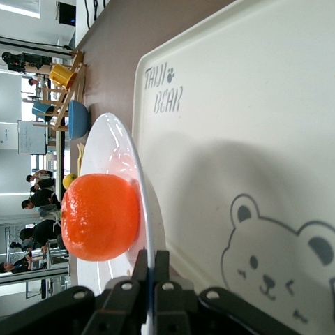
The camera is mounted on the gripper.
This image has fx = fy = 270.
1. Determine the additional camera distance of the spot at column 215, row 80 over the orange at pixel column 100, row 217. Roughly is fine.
5 centimetres.
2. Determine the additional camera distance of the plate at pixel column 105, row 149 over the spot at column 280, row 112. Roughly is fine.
8 centimetres.
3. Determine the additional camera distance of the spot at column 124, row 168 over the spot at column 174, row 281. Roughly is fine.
11 centimetres.
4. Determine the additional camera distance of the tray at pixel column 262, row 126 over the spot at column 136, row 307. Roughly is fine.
8 centimetres.
